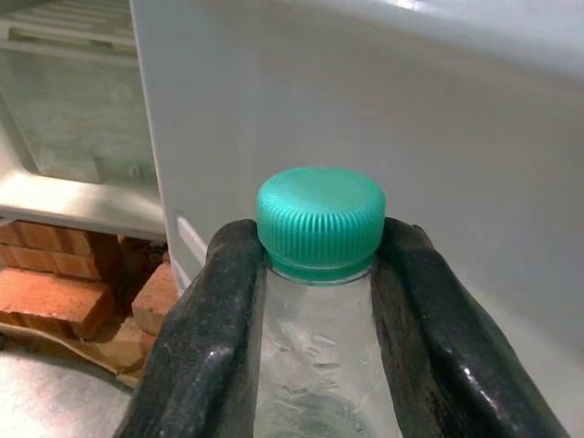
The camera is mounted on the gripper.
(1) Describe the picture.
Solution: Two black gripper fingers hold a clear plastic bottle with a green cap in front of an open white fridge door, with reddish bricks on the left.
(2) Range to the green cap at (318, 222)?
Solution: 7.3 centimeters
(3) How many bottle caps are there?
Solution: One
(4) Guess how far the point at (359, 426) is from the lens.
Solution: 11.3 centimeters
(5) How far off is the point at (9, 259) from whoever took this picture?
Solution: 70.0 centimeters
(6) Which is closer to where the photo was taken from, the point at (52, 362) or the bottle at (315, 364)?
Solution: The bottle at (315, 364)
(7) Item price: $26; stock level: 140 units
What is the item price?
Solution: $26
